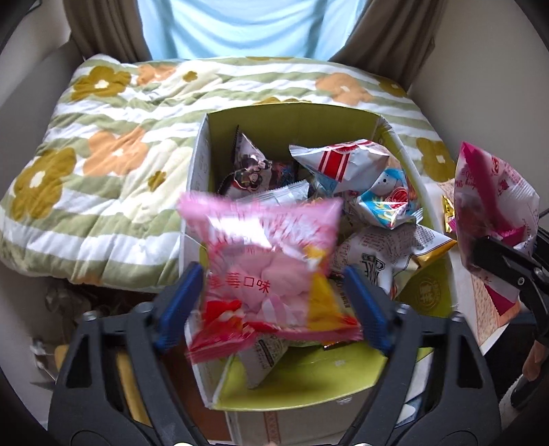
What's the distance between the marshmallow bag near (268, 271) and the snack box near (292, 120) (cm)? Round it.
Around 21 centimeters

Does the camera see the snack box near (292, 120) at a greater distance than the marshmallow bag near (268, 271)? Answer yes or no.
Yes

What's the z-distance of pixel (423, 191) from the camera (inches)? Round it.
Around 8 inches

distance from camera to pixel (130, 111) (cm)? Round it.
Around 62 centimeters

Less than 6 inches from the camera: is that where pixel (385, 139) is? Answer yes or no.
No

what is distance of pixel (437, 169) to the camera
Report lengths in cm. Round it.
Around 67 centimeters

